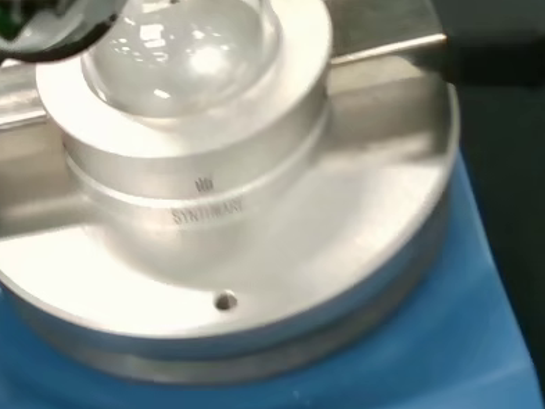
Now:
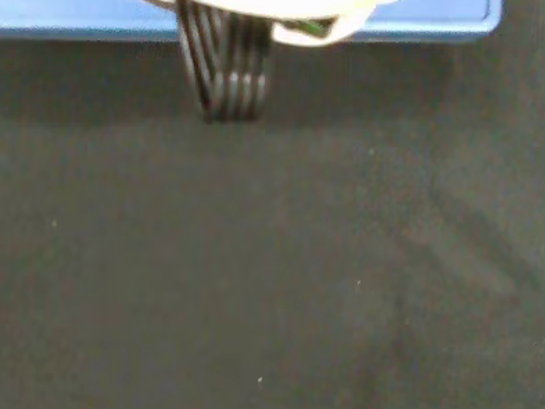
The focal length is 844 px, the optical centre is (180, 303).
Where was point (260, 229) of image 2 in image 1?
out of view
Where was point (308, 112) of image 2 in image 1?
out of view
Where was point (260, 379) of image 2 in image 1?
out of view
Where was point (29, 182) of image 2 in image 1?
out of view
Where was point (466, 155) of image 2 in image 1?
out of view
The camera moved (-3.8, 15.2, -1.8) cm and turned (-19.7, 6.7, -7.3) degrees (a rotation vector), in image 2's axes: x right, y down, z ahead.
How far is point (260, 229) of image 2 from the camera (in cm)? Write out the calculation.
Match in image 1: out of view, so can't triangulate
Estimated depth ≈ 26.2 cm
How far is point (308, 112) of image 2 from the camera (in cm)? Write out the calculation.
Match in image 1: out of view, so can't triangulate
Estimated depth ≈ 27.1 cm
